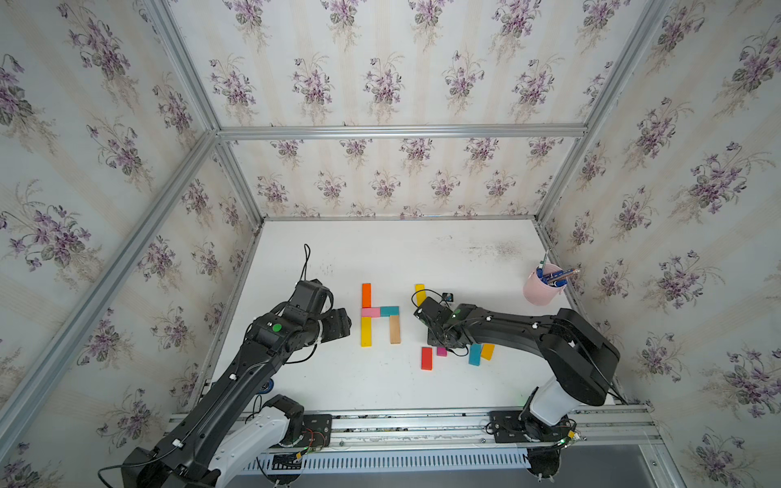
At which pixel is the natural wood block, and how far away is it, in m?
(395, 324), 0.925 m
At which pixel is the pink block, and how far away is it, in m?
(365, 311), 0.961 m
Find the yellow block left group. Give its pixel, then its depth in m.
(366, 322), 0.933 m
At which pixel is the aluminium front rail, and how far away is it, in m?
(600, 426), 0.772 m
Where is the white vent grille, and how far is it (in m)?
(255, 462), 0.703 m
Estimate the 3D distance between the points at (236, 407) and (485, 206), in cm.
109.5
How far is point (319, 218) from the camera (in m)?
1.264
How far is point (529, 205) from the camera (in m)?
1.238
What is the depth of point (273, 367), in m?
0.491
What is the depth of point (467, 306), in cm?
66.5
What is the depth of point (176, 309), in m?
0.805
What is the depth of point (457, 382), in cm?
82.7
